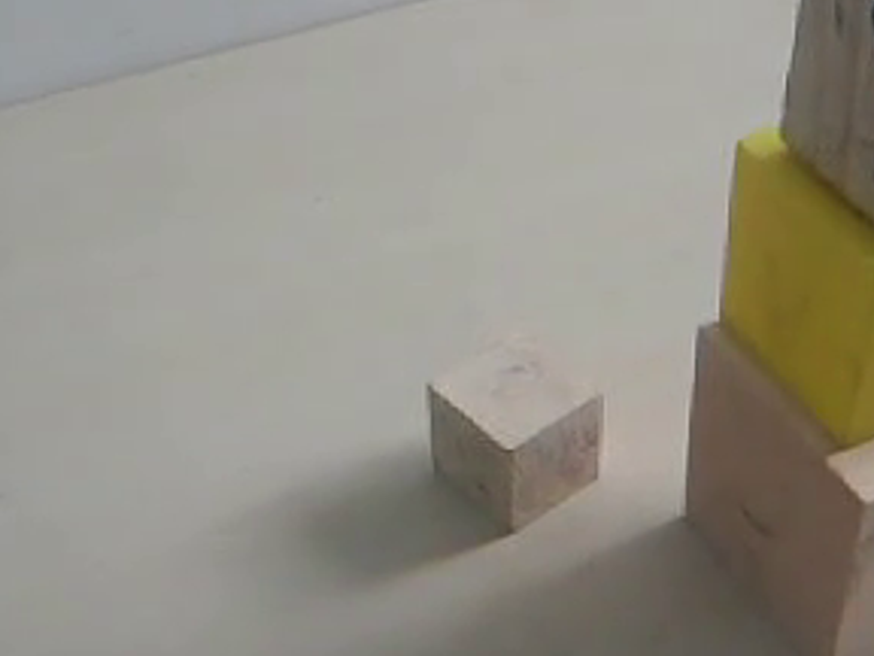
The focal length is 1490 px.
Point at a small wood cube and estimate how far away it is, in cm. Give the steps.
Position in the image: (514, 423)
Opposite edges: (472, 360), (561, 501)
Size in the image = √((561 − 472)² + (501 − 360)²) = 167 px
True size ≈ 5.3 cm
Depth = focal length × true size / size in the image = 1490 × 5.3 / 167 = 47.3 cm
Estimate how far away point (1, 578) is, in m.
0.460
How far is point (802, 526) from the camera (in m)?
0.407
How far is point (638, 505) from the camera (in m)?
0.482
